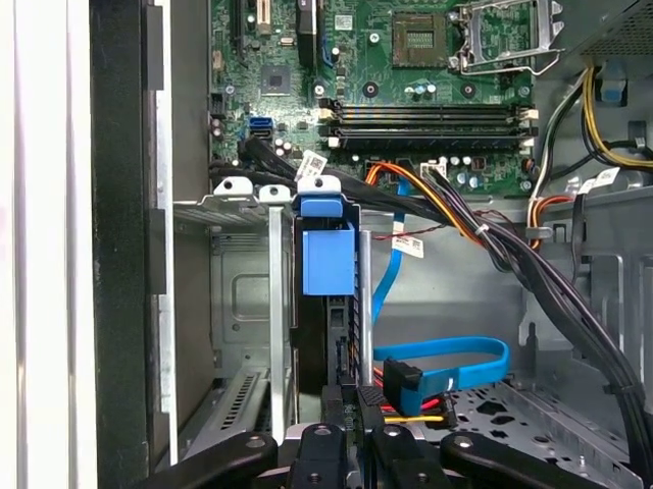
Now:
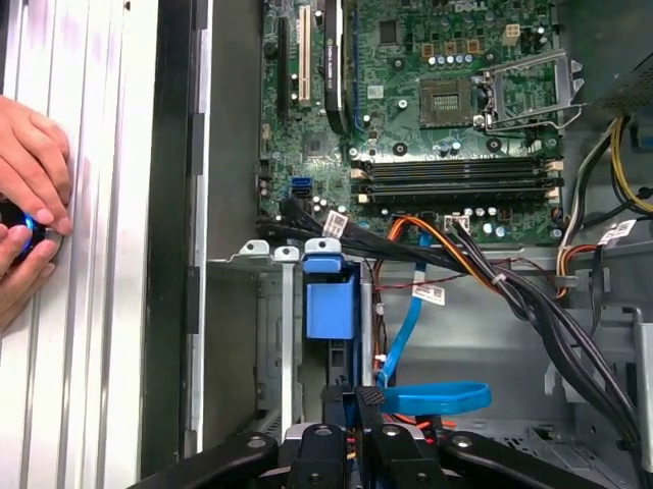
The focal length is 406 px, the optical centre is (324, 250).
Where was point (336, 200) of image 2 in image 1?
[300, 144]
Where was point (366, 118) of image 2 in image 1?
[335, 51]
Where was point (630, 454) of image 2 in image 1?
[617, 398]
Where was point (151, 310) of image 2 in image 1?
[101, 265]
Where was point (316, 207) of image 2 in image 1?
[279, 151]
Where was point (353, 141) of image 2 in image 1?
[319, 77]
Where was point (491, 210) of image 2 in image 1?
[465, 159]
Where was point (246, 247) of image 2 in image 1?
[222, 185]
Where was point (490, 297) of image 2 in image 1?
[458, 251]
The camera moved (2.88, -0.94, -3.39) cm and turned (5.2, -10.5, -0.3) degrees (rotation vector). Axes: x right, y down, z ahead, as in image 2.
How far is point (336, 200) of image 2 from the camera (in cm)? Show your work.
Same point in image 1: (300, 144)
Lens distortion: small
With the camera's turn undone = (300, 144) rotated by (-5.2, 10.5, 0.3) degrees = (375, 182)
Shift in x = 375 - 336 = 39 px
Pixels from centre = 375 - 324 = 51 px
Depth = (focal length × move right - pixels from centre × move ahead) / shift = (406 × 2.88 - 51 × (-3.39)) / 39 = (1169.28 - (-172.89)) / 39 = 1342.17 / 39 = 34.4 cm
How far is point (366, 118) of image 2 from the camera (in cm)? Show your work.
Same point in image 1: (335, 51)
Lens distortion: small
With the camera's turn undone = (335, 51) rotated by (-5.2, 10.5, 0.3) degrees = (410, 91)
Shift in x = 410 - 366 = 44 px
Pixels from centre = 410 - 324 = 86 px
Depth = (focal length × move right - pixels from centre × move ahead) / shift = (406 × 2.88 - 86 × (-3.39)) / 44 = (1169.28 - (-291.54)) / 44 = 1460.82 / 44 = 33.2 cm
